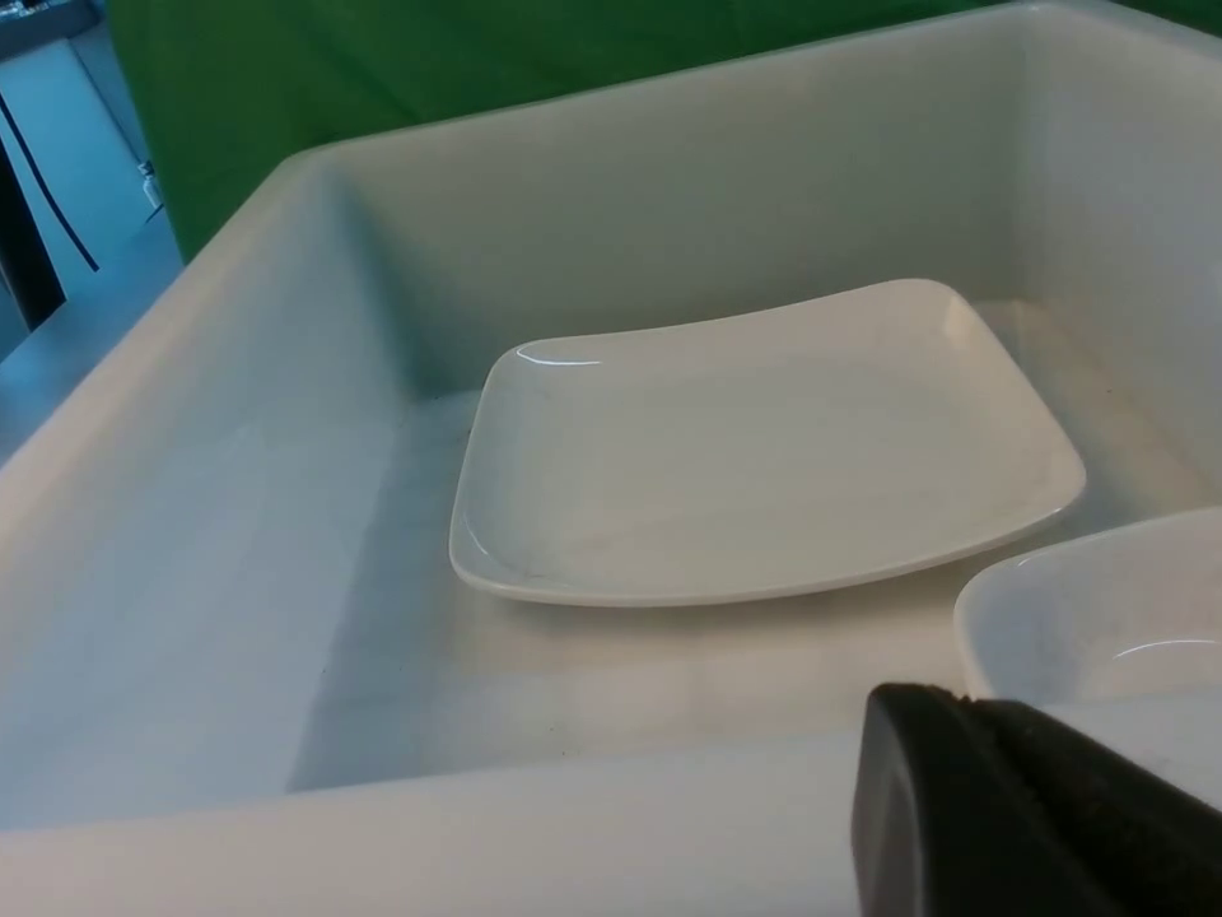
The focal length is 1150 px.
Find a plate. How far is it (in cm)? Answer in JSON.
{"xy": [791, 450], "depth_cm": 47.1}
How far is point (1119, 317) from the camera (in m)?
0.464
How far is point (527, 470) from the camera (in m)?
0.491
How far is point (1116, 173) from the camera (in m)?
0.452
